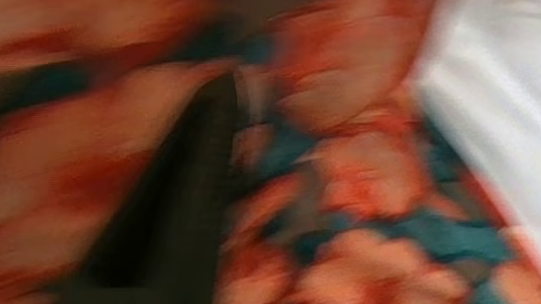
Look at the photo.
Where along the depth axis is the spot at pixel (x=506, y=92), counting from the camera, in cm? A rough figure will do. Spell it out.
forty-five centimetres
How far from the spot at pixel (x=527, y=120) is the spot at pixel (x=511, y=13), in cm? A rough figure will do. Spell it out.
nine centimetres
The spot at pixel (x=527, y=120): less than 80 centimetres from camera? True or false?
true
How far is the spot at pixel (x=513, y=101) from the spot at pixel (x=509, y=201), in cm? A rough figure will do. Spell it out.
seven centimetres
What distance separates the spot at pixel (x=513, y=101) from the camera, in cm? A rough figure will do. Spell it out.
forty-five centimetres
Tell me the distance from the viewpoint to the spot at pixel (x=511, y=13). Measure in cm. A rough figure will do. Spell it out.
forty-seven centimetres
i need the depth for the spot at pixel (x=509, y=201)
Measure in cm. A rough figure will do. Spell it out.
forty-three centimetres
